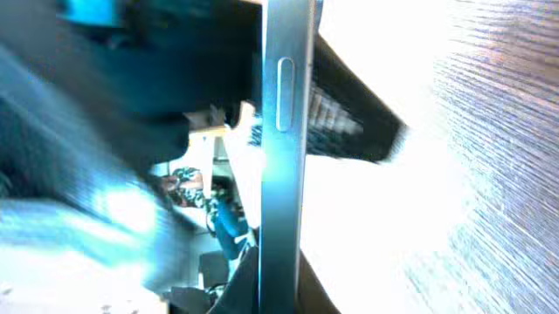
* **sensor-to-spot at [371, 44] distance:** 20.6 cm
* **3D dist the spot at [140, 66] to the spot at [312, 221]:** 24.1 cm
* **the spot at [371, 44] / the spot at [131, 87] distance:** 16.7 cm
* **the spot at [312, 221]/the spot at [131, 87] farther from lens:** the spot at [312, 221]
